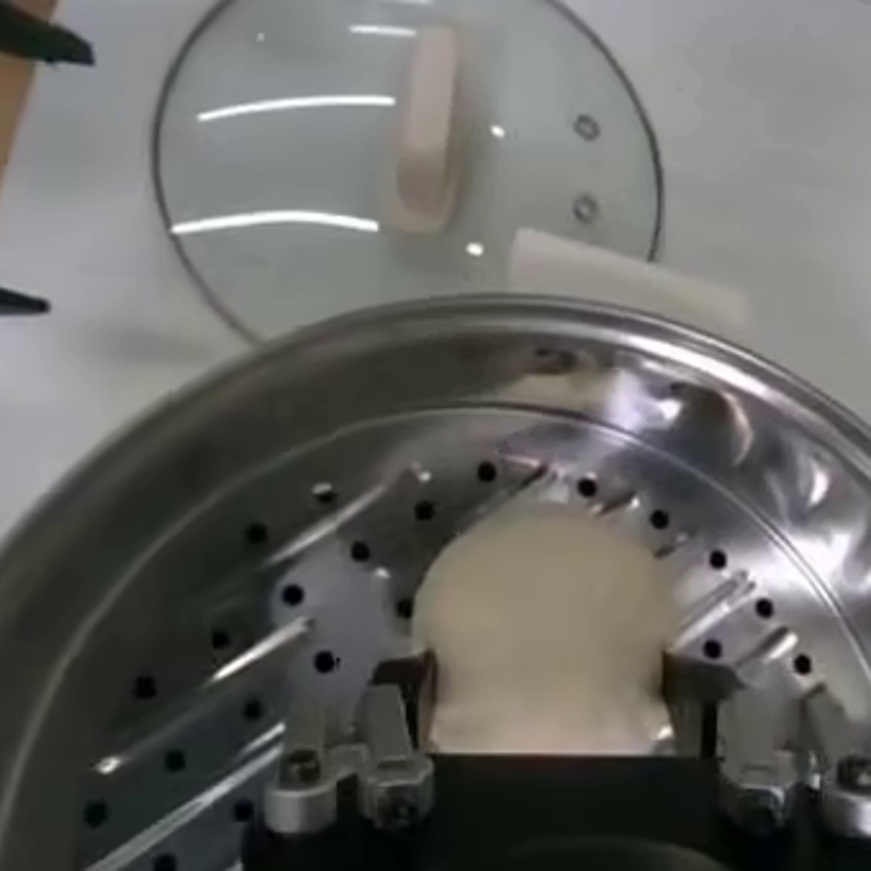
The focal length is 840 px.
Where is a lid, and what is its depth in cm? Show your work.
Pixel: (366, 199)
Edge pixels: (157, 188), (630, 89)
Apparent size = √((630 − 157)² + (188 − 89)²) = 483 px
Physical size ≈ 28.1 cm
Depth = focal length × physical size / apparent size = 840 × 28.1 / 483 = 48.9 cm
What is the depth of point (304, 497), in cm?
26.6
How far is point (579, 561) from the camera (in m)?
0.24
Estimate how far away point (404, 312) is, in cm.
21.6
